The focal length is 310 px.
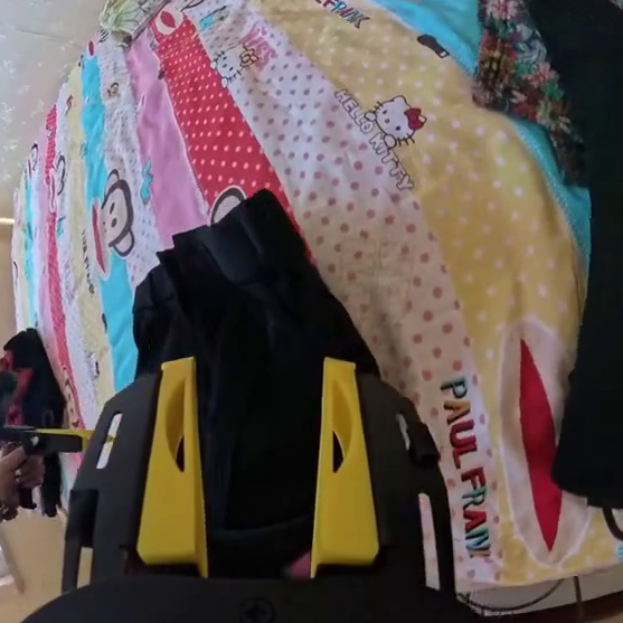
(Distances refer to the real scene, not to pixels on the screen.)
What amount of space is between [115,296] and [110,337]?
0.073m

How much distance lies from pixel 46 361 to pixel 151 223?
631mm

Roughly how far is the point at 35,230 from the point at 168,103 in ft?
2.740

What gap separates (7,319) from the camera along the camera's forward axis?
1.134 meters

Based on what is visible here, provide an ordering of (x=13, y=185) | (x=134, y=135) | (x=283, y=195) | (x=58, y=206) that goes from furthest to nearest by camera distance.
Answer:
1. (x=13, y=185)
2. (x=58, y=206)
3. (x=134, y=135)
4. (x=283, y=195)

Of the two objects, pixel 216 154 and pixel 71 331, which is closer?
pixel 216 154

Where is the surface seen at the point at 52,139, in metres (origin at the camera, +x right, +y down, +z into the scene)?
(-0.859, -0.672, 0.786)

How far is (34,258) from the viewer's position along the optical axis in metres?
0.801

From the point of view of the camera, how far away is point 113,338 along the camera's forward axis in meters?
0.465

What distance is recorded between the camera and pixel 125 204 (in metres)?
0.467

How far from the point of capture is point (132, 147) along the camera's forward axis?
1.549 ft

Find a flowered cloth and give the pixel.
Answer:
[513,59]

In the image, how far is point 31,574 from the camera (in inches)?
28.00

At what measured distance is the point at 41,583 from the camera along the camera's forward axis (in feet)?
2.368

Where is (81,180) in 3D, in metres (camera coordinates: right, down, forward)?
(-0.522, -0.342, 0.591)

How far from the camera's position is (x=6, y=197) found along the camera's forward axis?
1.082 metres

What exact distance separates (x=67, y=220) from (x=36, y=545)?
1.536 m

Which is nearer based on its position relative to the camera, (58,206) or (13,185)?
(58,206)
